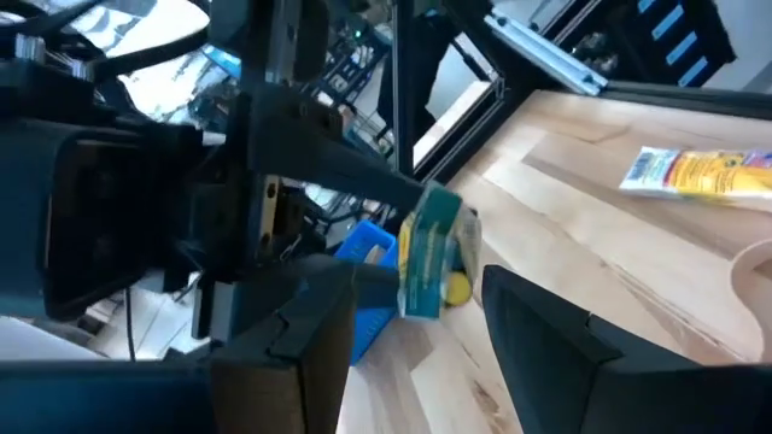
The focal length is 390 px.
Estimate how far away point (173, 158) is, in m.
0.136
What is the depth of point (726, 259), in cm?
21.9
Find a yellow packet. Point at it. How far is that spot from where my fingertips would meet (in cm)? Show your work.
Where the fingertips would meet: at (424, 288), depth ≈ 11.0 cm
Yellow packet: at (717, 176), depth ≈ 22.8 cm
Forward = object depth − fingertip depth = 22.8 − 11.0 = 11.8 cm
Right of the fingertips ≈ 18.4 cm
Down from the fingertips ≈ -4.5 cm
Straight-line distance = √(forward² + right² + down²) = √(11.8² + 18.4² + (-4.5)²) = 22.3 cm
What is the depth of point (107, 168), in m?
0.115
